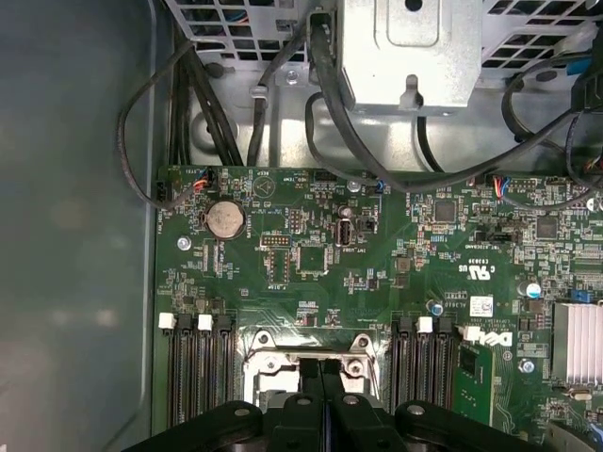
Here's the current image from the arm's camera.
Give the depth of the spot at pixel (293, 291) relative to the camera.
The estimated depth of the spot at pixel (293, 291) from the camera is 8.3 inches.
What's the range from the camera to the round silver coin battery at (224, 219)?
The round silver coin battery at (224, 219) has a depth from the camera of 8.0 inches.
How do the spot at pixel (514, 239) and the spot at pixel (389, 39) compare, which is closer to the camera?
Of the spot at pixel (514, 239) and the spot at pixel (389, 39), the lower depth value goes to the spot at pixel (389, 39).
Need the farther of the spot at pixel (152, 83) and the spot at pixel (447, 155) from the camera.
Checking the spot at pixel (152, 83) against the spot at pixel (447, 155), the farther from the camera turns out to be the spot at pixel (447, 155).
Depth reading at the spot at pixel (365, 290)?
The picture puts the spot at pixel (365, 290) at a depth of 8.3 inches.
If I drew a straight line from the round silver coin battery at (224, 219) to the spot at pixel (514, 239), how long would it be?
The round silver coin battery at (224, 219) and the spot at pixel (514, 239) are 6.4 inches apart.
